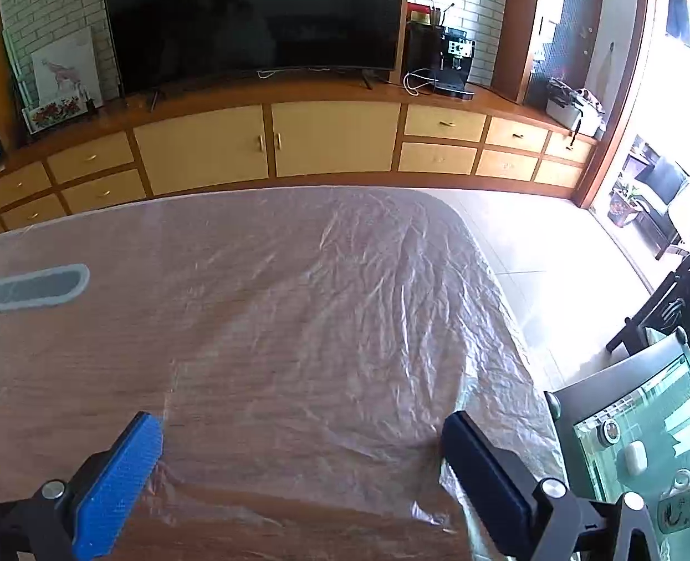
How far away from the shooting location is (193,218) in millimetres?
178

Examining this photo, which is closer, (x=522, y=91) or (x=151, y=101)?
(x=151, y=101)

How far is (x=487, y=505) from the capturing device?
75 millimetres

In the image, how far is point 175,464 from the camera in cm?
9.3

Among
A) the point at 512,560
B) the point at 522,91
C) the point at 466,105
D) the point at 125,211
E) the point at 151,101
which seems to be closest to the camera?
the point at 512,560

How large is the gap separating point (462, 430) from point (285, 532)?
0.064 metres

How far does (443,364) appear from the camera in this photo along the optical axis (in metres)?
0.130

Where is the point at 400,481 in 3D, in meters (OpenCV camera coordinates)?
(0.020, 0.065, 0.098)

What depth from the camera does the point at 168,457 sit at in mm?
94

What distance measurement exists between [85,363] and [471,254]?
7.86 inches

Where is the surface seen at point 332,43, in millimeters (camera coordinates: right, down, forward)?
(-20, -1045, 1235)

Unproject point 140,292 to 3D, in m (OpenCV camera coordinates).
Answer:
(-0.096, 0.003, 0.140)

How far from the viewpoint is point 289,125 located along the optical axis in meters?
1.307

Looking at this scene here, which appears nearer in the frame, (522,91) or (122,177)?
(122,177)

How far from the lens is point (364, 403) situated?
0.381ft

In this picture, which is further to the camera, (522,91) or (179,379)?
(522,91)

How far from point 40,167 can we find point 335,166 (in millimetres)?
1397

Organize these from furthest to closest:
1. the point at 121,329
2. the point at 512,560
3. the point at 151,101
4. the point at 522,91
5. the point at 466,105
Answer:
the point at 522,91 > the point at 466,105 > the point at 151,101 > the point at 121,329 > the point at 512,560

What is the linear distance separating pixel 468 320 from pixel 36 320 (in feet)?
0.711

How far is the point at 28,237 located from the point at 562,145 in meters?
2.210

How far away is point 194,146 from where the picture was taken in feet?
4.122

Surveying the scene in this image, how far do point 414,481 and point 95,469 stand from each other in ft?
0.325

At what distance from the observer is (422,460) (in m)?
0.103
